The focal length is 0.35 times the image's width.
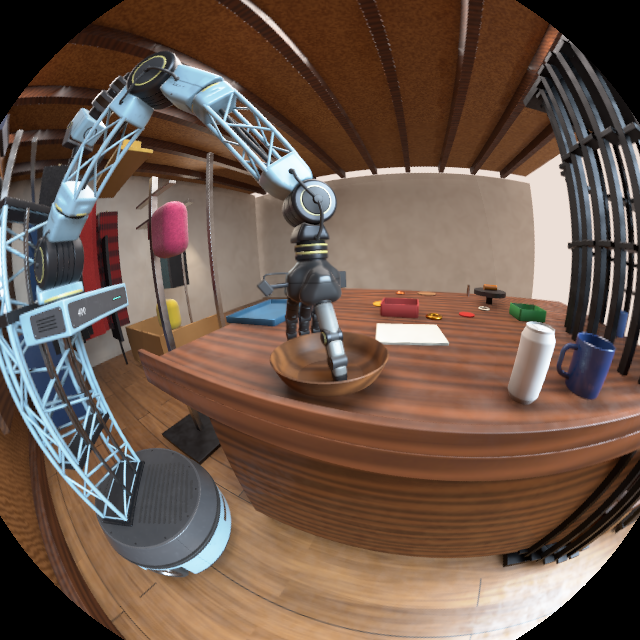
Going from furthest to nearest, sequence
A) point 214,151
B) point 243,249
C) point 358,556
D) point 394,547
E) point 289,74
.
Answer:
point 243,249
point 214,151
point 289,74
point 358,556
point 394,547

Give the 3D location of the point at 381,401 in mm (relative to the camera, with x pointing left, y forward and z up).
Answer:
(-91, 312, -121)

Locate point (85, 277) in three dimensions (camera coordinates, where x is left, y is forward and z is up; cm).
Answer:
(226.1, 130.5, 41.0)

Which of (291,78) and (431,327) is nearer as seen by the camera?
(431,327)

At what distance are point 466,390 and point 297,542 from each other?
0.915 m

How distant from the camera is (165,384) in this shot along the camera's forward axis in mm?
404

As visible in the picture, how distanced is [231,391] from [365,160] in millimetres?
4111

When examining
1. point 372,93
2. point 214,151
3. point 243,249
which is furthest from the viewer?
point 243,249

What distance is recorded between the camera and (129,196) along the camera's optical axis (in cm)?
231.2

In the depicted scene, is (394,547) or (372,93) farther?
(372,93)

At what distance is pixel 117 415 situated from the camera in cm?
126.4

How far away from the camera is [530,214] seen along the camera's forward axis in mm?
2966

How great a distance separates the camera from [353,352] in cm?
44.5

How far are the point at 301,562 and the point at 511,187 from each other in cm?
613.7

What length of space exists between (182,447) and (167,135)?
3264mm

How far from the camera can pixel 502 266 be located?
3.619 m

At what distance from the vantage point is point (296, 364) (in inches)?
16.53

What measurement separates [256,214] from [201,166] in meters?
2.758

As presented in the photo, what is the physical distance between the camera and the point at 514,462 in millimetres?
158

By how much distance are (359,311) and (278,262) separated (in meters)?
5.262

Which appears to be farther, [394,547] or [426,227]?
[426,227]

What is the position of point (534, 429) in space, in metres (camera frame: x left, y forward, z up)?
(-0.233, 0.145, -0.119)

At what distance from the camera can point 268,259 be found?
5812mm
